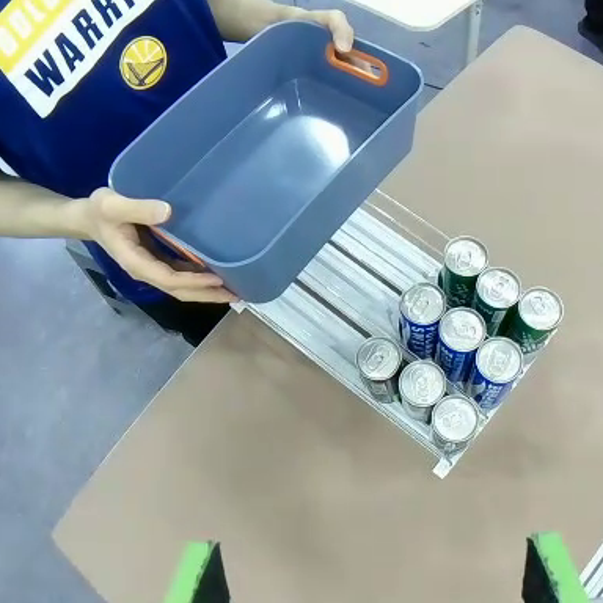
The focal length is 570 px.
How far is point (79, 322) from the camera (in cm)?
178.4
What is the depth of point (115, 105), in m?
0.52
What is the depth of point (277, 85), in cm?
57.8
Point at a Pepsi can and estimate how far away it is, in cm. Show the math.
Location: (462, 327)
Endpoints: (439, 343), (478, 348)
Size in the image = √((478 − 439)² + (348 − 343)²) = 39 px
True size ≈ 4.2 cm
Depth = focal length × true size ÷ size in the image = 570 × 4.2 ÷ 39 = 61.4 cm
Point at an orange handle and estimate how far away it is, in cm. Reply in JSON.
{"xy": [361, 65], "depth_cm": 52.9}
